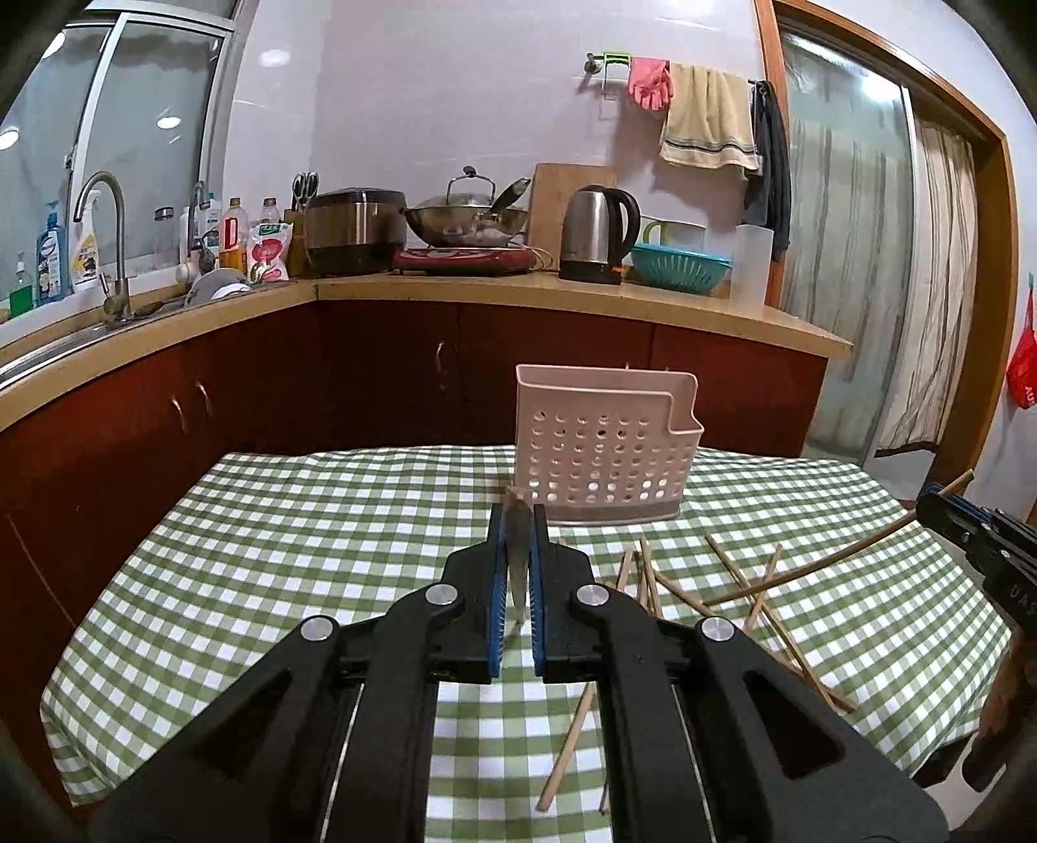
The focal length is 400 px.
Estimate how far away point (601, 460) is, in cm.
36.0
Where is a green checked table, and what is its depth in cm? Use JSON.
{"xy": [291, 552], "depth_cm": 31.6}
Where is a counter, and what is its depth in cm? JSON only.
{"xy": [583, 299], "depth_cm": 66.4}
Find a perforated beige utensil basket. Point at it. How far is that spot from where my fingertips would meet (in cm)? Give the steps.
Where the fingertips would meet: pixel (518, 522), depth: about 13.1 cm
Perforated beige utensil basket: pixel (602, 447), depth: about 35.8 cm
Forward = object depth - fingertip depth = 35.8 - 13.1 = 22.7 cm
Right of the fingertips: about 7.6 cm
Down from the fingertips: about -0.9 cm
Total distance = sqrt(forward^2 + right^2 + down^2) = sqrt(22.7^2 + 7.6^2 + (-0.9)^2) = 24.0 cm
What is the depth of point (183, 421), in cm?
47.6
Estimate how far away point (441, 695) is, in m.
0.213
